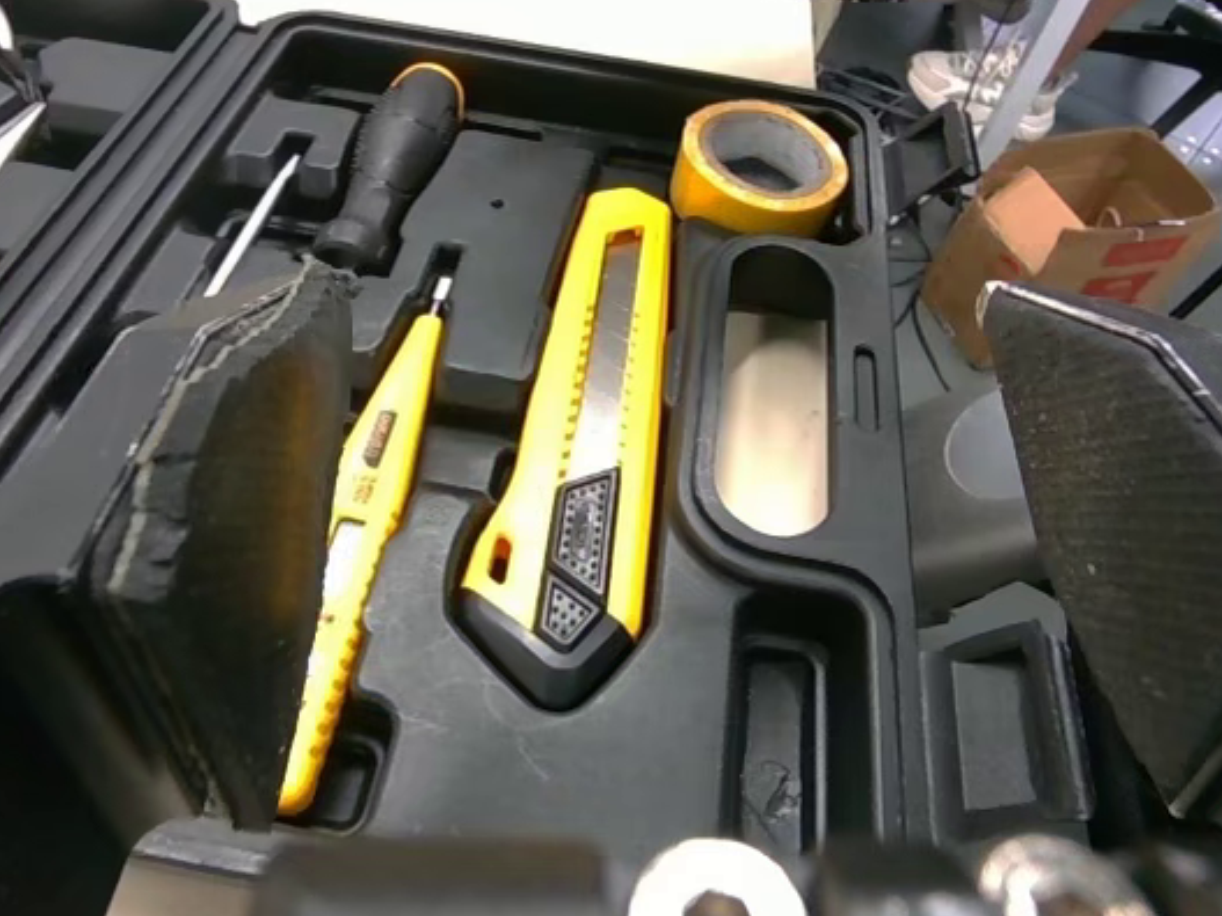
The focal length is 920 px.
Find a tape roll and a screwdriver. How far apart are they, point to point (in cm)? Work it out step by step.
Tape roll: at (759, 170), depth ≈ 25.4 cm
Screwdriver: at (376, 464), depth ≈ 19.2 cm
Offset in the image plane ≈ 11.8 cm
Depth offset = 25.4 − 19.2 = 6.2 cm
Distance = √(offset in the image plane² + depth offset²) = √(11.8² + 6.2²) = 13.3 cm
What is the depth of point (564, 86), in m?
0.28
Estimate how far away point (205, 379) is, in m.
0.07
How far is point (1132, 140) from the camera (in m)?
1.14
